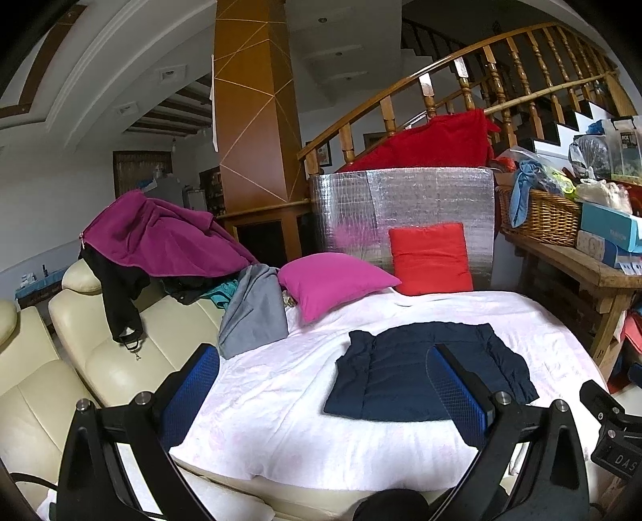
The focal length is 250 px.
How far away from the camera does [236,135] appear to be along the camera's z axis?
1083mm

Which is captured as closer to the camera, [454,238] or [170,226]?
[170,226]

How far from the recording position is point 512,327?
2.053 ft

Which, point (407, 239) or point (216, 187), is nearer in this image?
point (407, 239)

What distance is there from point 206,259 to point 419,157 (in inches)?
43.34

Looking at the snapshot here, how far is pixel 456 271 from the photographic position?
104.3cm

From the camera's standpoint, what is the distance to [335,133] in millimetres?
1222

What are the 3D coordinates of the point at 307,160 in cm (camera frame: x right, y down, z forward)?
(-7.2, -65.4, 130.8)

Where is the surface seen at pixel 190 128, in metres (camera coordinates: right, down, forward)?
(-2.616, -2.954, 3.815)

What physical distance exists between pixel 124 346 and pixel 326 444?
22.84 inches

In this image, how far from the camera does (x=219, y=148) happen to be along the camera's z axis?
1128 millimetres

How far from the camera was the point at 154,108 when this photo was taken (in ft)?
8.09

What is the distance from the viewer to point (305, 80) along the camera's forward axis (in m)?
2.99

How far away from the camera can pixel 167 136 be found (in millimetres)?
3700

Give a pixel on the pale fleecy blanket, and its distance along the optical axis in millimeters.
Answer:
(280,400), 547 millimeters

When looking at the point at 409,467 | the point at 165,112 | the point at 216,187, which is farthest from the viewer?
the point at 216,187

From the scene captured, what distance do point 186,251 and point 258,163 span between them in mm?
627

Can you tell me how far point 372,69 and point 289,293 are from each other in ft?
12.83
